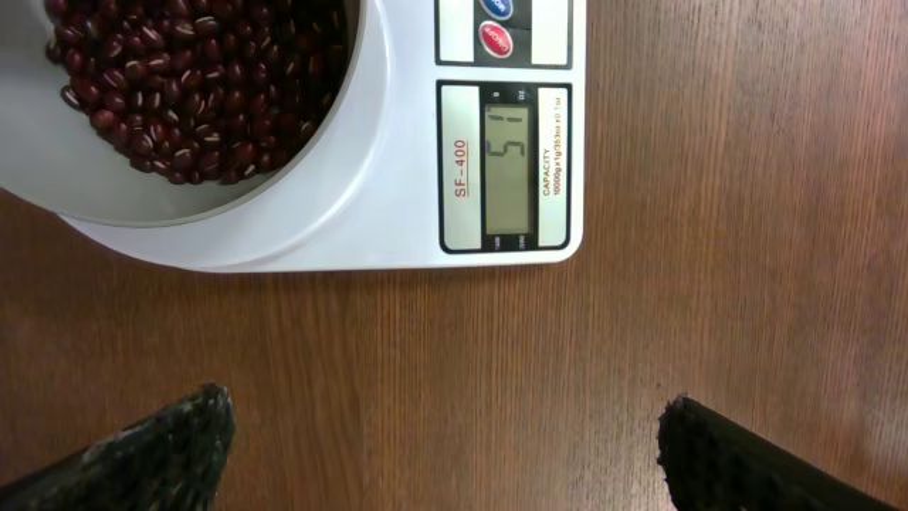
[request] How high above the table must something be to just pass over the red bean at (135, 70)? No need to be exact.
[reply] 5 cm
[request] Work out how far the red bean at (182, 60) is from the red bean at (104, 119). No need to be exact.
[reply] 3 cm
